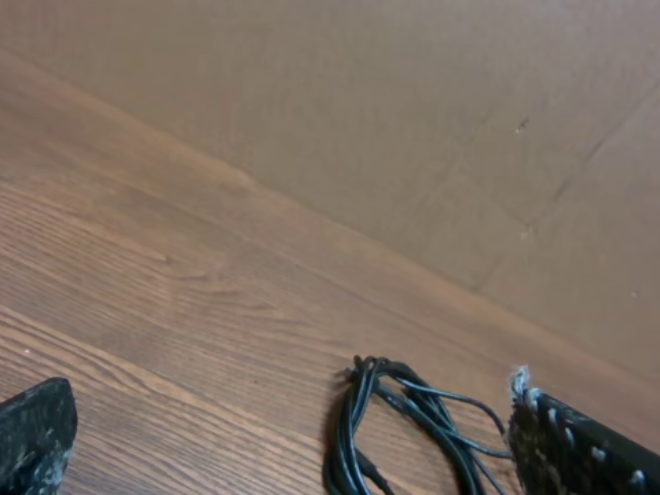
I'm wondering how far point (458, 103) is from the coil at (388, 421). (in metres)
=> ~0.388 m
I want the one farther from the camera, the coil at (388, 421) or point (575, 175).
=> Point (575, 175)
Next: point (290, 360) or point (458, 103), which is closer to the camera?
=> Point (290, 360)
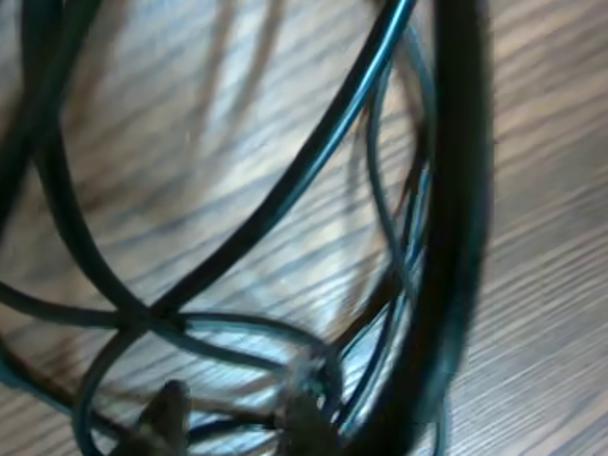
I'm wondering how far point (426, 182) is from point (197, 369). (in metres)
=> ~0.098 m
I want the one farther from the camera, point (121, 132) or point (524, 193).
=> Point (524, 193)
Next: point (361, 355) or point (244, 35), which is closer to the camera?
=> Point (244, 35)
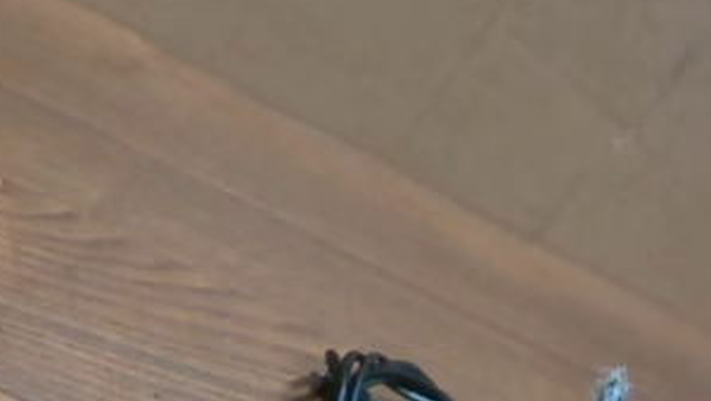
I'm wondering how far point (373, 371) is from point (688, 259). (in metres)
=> ~0.442 m
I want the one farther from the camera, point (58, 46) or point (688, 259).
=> Point (688, 259)
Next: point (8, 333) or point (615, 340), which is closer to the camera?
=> Point (8, 333)
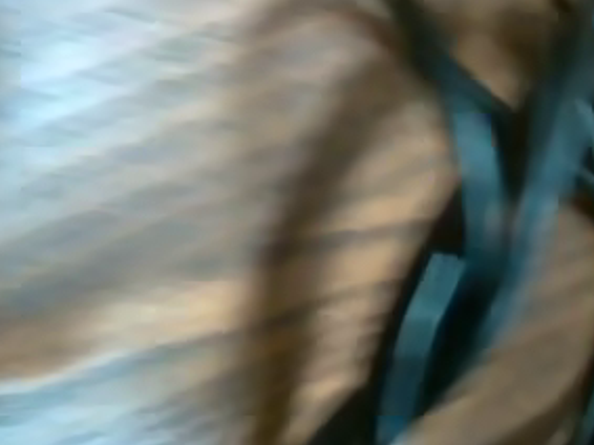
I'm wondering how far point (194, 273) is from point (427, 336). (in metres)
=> ~0.057 m
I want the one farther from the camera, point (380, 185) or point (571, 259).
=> Point (571, 259)
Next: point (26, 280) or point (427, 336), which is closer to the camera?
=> Point (26, 280)
